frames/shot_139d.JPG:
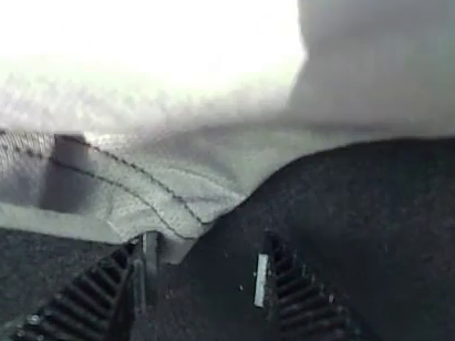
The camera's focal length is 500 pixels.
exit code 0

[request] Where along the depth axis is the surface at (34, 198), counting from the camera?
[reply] 12.7 centimetres
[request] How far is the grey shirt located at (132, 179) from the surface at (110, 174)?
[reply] 0.6 centimetres
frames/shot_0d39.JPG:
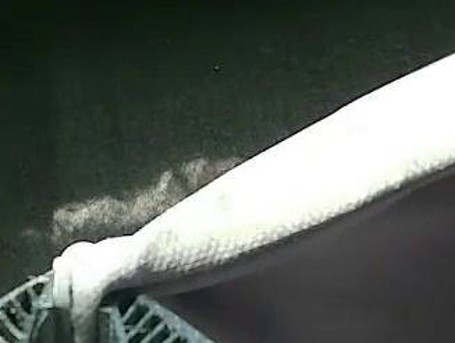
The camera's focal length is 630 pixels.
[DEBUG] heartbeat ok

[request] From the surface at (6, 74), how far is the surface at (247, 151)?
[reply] 13.9 centimetres
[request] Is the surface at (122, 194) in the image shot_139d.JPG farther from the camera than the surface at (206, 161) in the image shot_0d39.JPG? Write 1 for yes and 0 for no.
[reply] 0
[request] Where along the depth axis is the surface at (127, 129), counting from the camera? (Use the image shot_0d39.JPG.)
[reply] 32.6 centimetres
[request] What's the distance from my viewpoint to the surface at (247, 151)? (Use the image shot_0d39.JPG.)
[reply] 32.0 centimetres
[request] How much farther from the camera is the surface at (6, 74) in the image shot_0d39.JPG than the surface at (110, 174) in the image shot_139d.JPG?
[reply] 20.9 centimetres
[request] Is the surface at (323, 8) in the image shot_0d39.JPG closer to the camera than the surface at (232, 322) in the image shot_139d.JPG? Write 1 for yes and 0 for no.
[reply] 0
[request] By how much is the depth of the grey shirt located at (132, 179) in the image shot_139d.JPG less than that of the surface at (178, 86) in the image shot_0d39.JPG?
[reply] 20.2 centimetres
